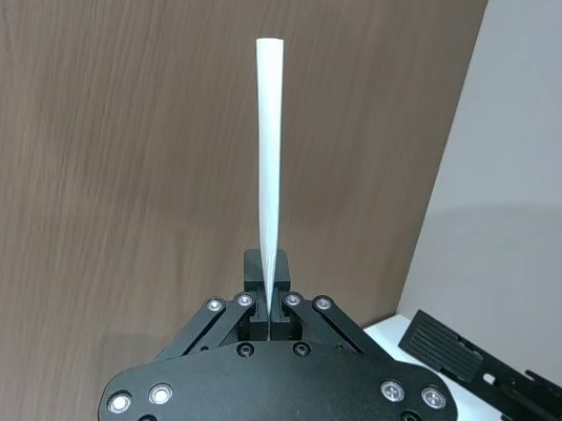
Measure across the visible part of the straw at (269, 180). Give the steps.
Actual span ~ 10.3 cm
Edges: (269, 38), (269, 315)
Span in pixels = 315 - 38 = 277 px
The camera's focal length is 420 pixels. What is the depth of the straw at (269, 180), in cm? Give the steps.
Distance from the camera = focal length * actual span / span in pixels = 420 * 10.3 / 277 = 15.6 cm
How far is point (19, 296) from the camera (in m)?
0.271
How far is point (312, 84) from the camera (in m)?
0.409
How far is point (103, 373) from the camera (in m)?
0.339
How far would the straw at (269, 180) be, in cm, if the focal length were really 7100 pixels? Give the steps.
Distance from the camera = focal length * actual span / span in pixels = 7100 * 10.3 / 277 = 264.0 cm
